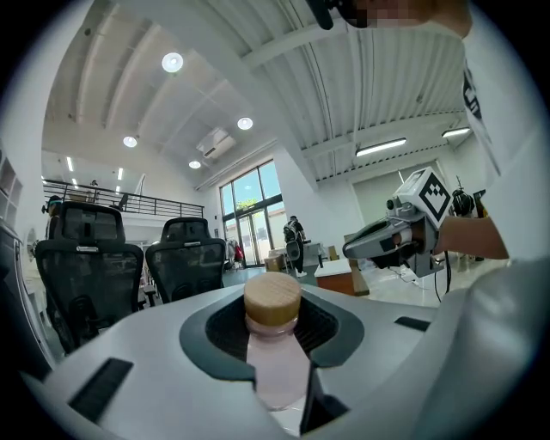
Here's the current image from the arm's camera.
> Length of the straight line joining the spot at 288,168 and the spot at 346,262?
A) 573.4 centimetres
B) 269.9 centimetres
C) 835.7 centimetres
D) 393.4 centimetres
D
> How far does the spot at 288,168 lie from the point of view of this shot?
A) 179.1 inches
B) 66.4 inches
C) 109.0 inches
A
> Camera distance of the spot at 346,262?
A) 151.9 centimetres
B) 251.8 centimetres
A
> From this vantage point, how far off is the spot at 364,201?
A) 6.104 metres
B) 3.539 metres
B
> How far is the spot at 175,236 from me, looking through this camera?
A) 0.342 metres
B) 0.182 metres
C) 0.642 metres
C
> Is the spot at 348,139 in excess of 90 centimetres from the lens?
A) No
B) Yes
B
